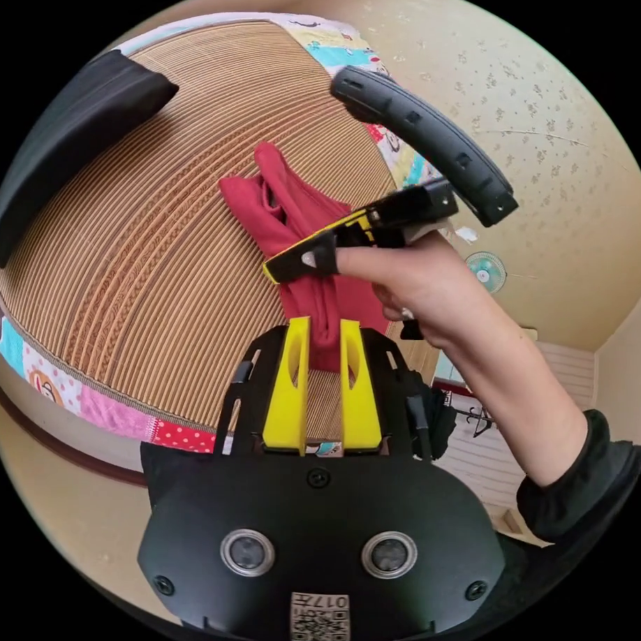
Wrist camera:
Camera-to-spot at (244, 198) range? Reply in plain English. Answer: It's roughly 180 mm from the lens.
which is deeper the spot at (324, 440) or the spot at (244, 230)
Reply in plain English. Answer: The spot at (324, 440) is further.
Which is closest to the camera between the spot at (220, 190) and the spot at (336, 387)? Reply in plain English. Answer: The spot at (220, 190) is closer.
At what distance from the camera does the spot at (246, 186) appear? Reply in plain English. Answer: It's roughly 182 mm from the lens.
